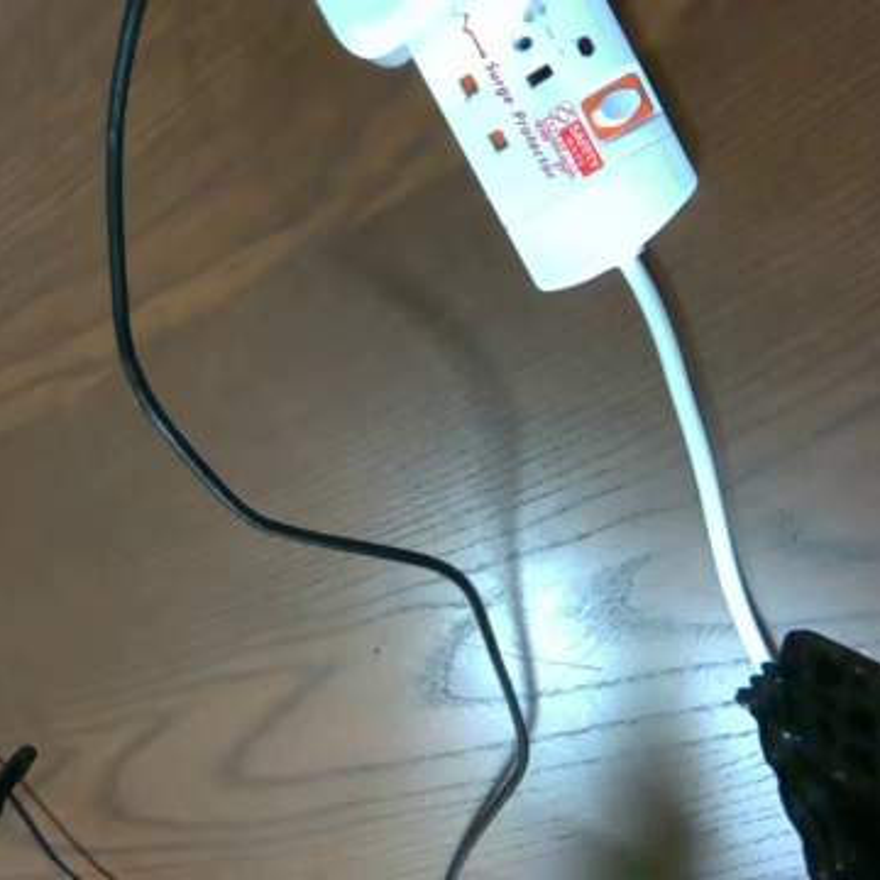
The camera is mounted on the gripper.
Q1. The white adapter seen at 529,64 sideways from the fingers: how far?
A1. Right 6.6 centimetres.

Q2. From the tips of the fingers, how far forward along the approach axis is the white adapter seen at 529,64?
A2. About 23.8 centimetres.

